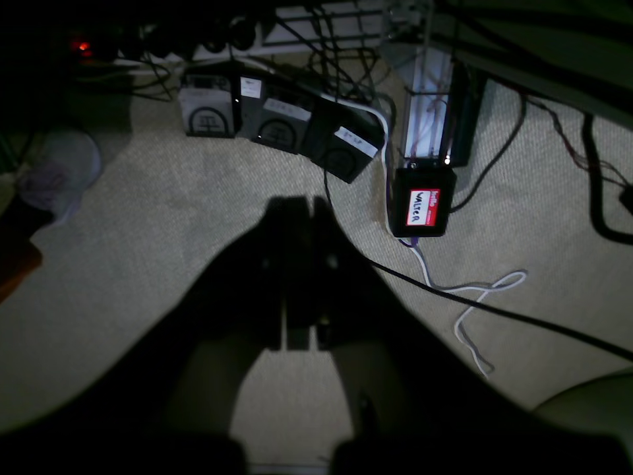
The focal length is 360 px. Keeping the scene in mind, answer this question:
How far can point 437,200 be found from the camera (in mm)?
690

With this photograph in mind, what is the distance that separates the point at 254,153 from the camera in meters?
0.73

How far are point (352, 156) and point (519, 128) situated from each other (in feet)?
1.03

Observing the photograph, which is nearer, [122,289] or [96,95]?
[96,95]

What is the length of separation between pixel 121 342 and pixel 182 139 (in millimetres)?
657

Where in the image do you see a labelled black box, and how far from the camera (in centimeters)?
(422, 204), 69.4 centimeters

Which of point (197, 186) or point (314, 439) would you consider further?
point (314, 439)

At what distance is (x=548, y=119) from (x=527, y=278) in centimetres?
37.0

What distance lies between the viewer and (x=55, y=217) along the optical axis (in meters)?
0.68

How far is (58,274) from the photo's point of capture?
87.8 centimetres

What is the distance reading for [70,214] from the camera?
28.57 inches

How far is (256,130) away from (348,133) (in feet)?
0.58

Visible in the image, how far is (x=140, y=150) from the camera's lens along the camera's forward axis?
0.73m

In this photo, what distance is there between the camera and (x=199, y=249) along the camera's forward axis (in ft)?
2.79

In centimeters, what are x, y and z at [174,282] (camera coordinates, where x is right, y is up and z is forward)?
(-36.9, -11.7, 90.3)

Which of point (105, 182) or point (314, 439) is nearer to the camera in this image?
point (105, 182)

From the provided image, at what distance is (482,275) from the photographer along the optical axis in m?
0.87

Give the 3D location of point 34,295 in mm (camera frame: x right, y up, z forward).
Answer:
(-760, -157, 909)
